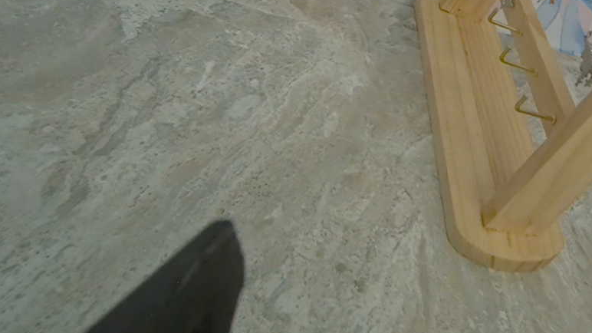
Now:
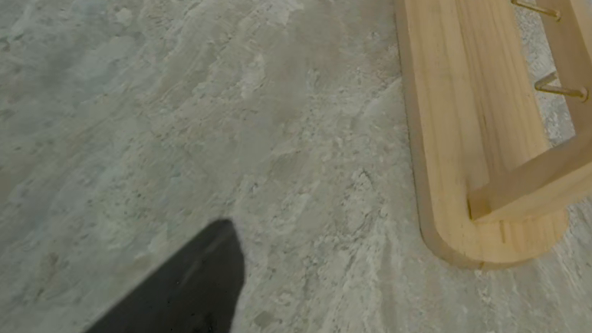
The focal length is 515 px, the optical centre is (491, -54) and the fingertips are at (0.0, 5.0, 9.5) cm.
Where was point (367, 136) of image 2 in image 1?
[407, 169]
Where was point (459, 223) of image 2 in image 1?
[474, 227]
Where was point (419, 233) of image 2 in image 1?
[446, 235]
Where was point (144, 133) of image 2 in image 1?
[267, 149]
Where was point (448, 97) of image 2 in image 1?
[466, 146]
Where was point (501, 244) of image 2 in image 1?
[507, 247]
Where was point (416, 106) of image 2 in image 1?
[442, 150]
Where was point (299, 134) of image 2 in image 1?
[361, 162]
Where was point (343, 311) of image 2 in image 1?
[392, 274]
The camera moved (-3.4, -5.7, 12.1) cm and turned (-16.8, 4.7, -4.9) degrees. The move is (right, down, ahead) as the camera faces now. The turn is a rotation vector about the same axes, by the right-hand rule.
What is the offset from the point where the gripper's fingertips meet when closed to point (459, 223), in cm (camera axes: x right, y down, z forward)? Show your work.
Same point in image 1: (474, 227)
Lens distortion: small
Corrected for the turn = (474, 227) rotated by (16.8, -4.7, 4.9) degrees = (420, 51)
Disparity in y = 51 - 223 = -172 px
Pixels from centre = 51 - (-54) = 105 px
Depth = (focal length * move down - pixels from centre * move ahead) / disparity = (515 * (-5.7) - 105 * 12.1) / (-172) = (-2935.5 - 1270.5) / (-172) = -4206 / (-172) = 24.5 cm
Right of the camera ~ -1.5 cm
Down from the camera ~ 12.3 cm
Offset = (right, down, depth) - fingertips = (-1.5, 12.3, 24.5) - (0.0, 5.0, 9.5) = (-1.5, 7.3, 15.0) cm
Between the fingers? no
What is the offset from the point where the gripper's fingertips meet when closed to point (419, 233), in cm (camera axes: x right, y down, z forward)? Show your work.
Same point in image 1: (446, 235)
Lens distortion: small
Corrected for the turn = (446, 235) rotated by (16.8, -4.7, 4.9) degrees = (394, 56)
Disparity in y = 56 - 233 = -177 px
Pixels from centre = 56 - (-54) = 110 px
Depth = (focal length * move down - pixels from centre * move ahead) / disparity = (515 * (-5.7) - 110 * 12.1) / (-177) = (-2935.5 - 1331) / (-177) = -4266.5 / (-177) = 24.1 cm
Right of the camera ~ -3.3 cm
Down from the camera ~ 12.5 cm
Offset = (right, down, depth) - fingertips = (-3.3, 12.5, 24.1) - (0.0, 5.0, 9.5) = (-3.3, 7.5, 14.6) cm
Between the fingers? no
